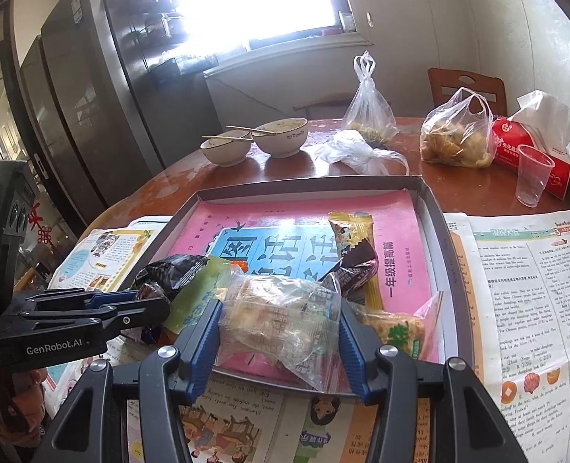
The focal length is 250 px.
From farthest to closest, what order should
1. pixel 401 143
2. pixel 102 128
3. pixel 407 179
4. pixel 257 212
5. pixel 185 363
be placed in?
pixel 102 128 > pixel 401 143 > pixel 257 212 > pixel 407 179 > pixel 185 363

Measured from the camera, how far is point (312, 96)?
1150 mm

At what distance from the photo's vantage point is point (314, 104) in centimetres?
114.5

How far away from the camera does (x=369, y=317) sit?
12.1cm

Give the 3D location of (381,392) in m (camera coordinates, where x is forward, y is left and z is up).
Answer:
(0.061, -0.031, -0.051)

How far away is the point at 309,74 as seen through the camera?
1.078 m

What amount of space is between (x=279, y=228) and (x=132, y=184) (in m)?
0.933

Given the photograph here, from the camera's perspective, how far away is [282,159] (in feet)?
1.535

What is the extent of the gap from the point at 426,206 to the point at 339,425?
8.66 inches

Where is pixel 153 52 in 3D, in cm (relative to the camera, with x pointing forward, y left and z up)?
(71.7, 55.1, 77.4)

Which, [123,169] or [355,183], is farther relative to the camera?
[123,169]

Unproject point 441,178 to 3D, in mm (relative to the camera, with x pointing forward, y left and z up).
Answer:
(307, -237, 81)

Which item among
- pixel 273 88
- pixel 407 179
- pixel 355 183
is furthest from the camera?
pixel 273 88

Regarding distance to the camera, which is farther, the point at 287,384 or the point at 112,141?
the point at 112,141

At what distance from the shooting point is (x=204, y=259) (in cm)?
20.6

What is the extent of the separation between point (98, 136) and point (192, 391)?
3.751ft

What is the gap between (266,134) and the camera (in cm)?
42.4

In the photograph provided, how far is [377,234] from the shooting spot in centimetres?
23.1

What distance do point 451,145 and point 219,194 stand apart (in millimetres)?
371

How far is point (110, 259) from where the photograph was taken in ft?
1.077

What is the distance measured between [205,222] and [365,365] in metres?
0.284

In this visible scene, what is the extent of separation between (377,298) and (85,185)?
58.00 inches
